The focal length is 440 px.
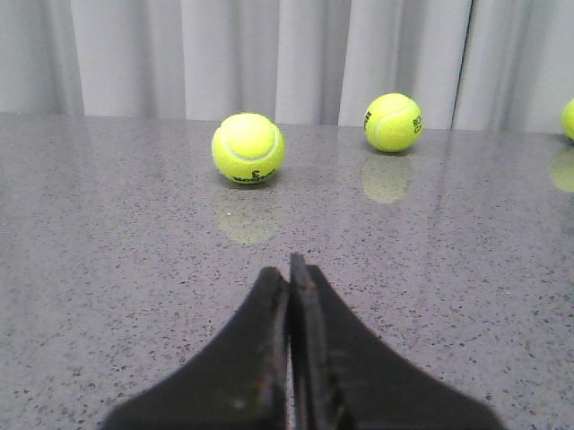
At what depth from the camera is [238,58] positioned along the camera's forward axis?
0.605m

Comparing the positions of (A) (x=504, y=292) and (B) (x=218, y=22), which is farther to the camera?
(B) (x=218, y=22)

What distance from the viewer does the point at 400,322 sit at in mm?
232

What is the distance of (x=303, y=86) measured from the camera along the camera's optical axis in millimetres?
604

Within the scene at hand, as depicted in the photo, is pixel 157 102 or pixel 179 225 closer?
pixel 179 225

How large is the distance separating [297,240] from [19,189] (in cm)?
25.3

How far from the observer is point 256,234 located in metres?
0.318

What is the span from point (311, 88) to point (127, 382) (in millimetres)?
483

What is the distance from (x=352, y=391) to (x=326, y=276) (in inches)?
8.27

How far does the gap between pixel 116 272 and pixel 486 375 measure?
0.687ft

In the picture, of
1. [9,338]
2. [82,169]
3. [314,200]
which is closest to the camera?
[9,338]

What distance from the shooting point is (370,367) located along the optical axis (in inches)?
2.72

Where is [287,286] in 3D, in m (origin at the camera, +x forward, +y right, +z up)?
(0.115, 0.000, -0.024)

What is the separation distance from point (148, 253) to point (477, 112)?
502 millimetres

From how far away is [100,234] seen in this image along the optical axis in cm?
31.3

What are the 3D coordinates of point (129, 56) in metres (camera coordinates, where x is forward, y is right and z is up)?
(0.600, -0.214, 0.187)

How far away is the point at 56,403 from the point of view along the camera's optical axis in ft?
0.594

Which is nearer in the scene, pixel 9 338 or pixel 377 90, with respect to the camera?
pixel 9 338

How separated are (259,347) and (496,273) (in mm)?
245

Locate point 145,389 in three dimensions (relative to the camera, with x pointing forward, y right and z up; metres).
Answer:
(0.185, -0.059, -0.081)

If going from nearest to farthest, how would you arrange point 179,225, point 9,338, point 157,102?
point 9,338 < point 179,225 < point 157,102

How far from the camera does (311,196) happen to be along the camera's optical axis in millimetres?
383

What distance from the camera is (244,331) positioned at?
82 millimetres
